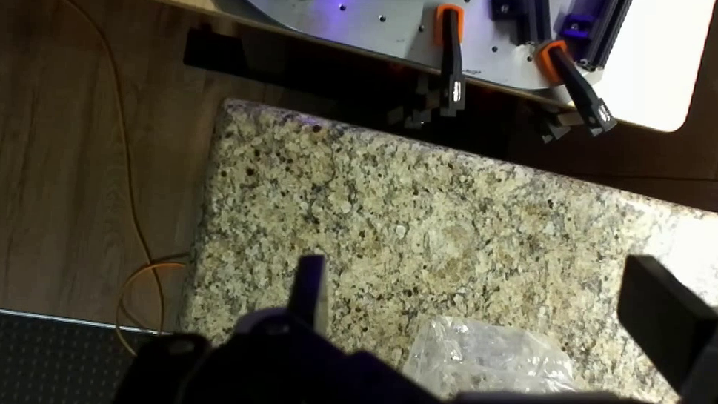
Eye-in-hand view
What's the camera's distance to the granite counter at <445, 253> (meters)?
That's 0.506 m.
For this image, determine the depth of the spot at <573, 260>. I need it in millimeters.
It's 530 mm away.
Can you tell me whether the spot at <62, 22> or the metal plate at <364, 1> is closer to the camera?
The metal plate at <364, 1>, it seems.
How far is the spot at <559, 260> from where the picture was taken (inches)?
About 20.7 in.
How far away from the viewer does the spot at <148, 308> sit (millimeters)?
1328 mm from the camera.
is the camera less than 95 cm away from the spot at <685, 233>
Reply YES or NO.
YES.
